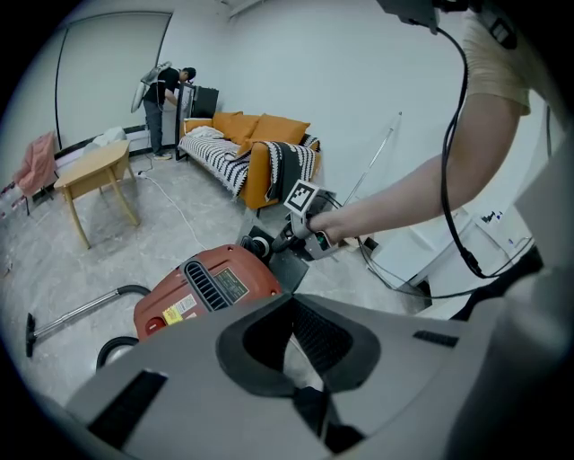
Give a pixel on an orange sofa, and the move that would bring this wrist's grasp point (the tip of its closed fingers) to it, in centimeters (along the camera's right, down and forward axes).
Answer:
(261, 152), offset (-15.1, -44.9, 52.3)

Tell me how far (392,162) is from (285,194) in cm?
83.4

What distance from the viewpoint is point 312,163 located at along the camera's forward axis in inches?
39.25

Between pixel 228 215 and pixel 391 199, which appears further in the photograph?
pixel 228 215

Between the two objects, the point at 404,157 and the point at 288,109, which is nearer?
the point at 404,157

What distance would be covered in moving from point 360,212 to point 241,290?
0.788 ft

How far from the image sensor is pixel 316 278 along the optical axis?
78.7 centimetres

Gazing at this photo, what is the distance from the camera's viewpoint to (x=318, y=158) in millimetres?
1084

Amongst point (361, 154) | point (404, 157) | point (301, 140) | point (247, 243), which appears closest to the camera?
point (247, 243)

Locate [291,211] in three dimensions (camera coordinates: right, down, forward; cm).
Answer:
(0.5, -3.7, 27.9)

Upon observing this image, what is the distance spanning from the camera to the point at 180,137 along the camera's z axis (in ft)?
4.211

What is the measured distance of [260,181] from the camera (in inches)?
29.52

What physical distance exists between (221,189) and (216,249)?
118.8cm

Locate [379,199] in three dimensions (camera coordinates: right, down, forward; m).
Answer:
(0.148, -0.048, 0.195)

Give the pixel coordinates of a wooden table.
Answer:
[94,175]

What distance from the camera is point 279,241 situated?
0.326 metres

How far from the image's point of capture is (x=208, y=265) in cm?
22.1

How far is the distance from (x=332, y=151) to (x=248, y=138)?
79.3 cm

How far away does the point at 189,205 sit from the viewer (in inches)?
36.81

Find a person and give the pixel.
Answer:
[165,91]
